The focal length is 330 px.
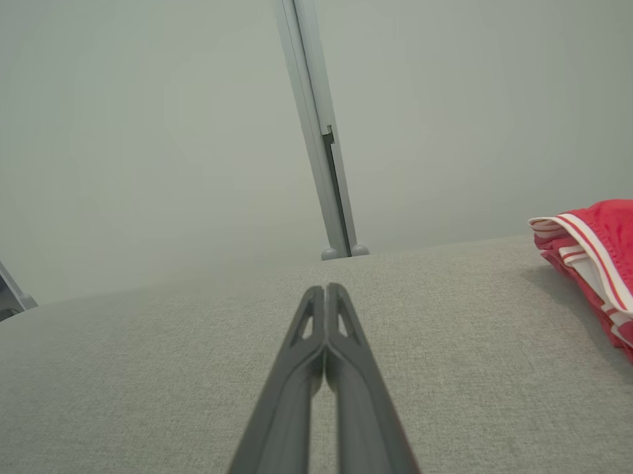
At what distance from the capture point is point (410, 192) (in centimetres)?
68.9

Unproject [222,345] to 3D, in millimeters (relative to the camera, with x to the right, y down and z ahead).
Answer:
(-86, 98, 290)

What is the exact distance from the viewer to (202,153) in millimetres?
729

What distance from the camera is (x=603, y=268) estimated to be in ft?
0.69

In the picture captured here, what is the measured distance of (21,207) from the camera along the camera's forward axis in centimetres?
85.3

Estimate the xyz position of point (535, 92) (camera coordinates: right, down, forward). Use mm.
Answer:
(382, -252, 581)

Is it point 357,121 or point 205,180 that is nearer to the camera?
point 357,121

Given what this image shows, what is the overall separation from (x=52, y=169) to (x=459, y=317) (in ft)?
3.12

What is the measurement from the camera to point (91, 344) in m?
0.35

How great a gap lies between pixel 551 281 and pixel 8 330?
0.70m

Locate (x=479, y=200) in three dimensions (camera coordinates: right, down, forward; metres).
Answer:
(0.331, -0.074, 0.671)

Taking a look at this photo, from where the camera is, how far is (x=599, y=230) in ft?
0.77

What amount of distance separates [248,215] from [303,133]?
0.22 meters

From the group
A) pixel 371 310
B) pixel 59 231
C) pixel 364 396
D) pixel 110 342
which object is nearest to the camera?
pixel 364 396

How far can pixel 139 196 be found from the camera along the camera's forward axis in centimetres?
79.3

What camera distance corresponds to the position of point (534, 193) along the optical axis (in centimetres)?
64.8

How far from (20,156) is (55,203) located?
0.423 ft

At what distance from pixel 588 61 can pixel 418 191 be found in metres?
0.34

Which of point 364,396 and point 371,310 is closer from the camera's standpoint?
point 364,396

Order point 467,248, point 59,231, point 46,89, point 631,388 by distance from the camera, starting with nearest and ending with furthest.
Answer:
point 631,388 < point 467,248 < point 46,89 < point 59,231

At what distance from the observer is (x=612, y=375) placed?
0.18 meters

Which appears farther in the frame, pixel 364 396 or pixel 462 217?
pixel 462 217

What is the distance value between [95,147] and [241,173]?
0.34 meters
